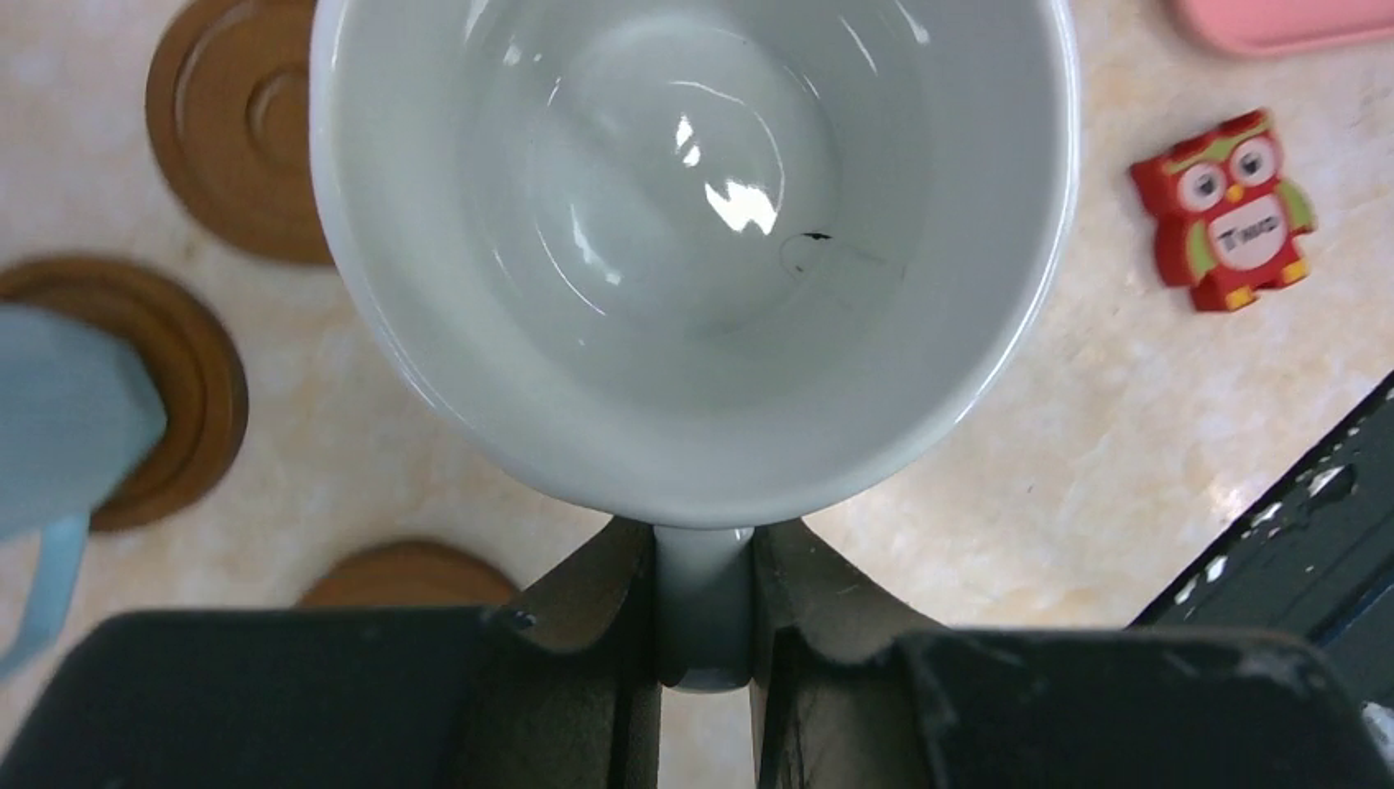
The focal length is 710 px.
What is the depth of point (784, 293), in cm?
12.2
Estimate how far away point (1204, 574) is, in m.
0.309
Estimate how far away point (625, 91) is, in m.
0.116
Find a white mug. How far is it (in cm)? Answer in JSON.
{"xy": [694, 212], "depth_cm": 12.0}
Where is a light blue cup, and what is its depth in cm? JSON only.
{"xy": [79, 398], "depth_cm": 22.7}
